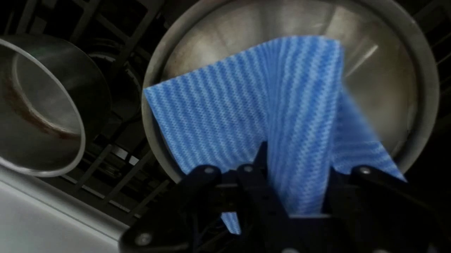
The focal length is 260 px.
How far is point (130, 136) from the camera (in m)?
0.38
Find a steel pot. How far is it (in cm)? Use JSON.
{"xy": [70, 77], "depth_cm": 24.8}
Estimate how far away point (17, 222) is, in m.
0.45
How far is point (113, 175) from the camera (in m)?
0.43
